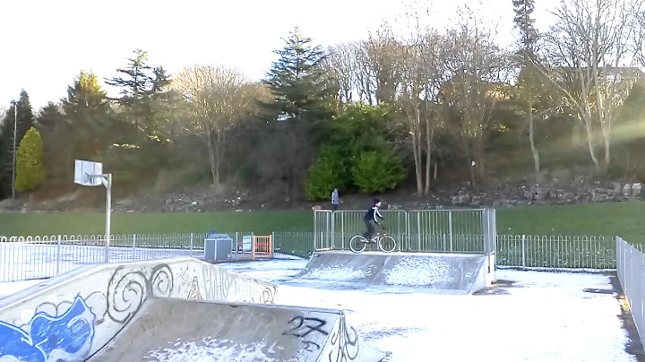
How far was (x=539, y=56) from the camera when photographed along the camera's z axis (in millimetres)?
32219

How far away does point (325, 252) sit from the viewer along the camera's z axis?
1745 cm

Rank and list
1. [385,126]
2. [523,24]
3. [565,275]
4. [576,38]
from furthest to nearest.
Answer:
[523,24], [385,126], [576,38], [565,275]

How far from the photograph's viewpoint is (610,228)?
2264 centimetres

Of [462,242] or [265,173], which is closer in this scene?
[462,242]

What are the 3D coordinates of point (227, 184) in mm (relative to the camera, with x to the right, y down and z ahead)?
(-7698, 255, 43562)

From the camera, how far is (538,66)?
103 ft

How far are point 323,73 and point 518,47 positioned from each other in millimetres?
13948

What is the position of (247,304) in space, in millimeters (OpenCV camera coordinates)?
(-888, 1463, 6352)

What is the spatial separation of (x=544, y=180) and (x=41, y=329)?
2994cm

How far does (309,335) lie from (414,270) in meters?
9.63

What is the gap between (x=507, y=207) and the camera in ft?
95.5

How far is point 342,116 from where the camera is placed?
122 feet

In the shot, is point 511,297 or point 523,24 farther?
point 523,24

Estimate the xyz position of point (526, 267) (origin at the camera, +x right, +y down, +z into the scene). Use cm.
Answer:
(728, 309, 1911)

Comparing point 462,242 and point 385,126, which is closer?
point 462,242

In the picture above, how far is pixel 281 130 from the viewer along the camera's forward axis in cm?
3912

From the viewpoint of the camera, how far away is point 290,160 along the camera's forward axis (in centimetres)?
3869

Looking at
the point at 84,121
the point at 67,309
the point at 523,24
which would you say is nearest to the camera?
the point at 67,309

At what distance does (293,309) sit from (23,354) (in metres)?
2.75

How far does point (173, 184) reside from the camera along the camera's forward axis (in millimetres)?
47406

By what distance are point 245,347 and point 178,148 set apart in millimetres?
43348

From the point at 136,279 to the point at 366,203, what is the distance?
1111 inches
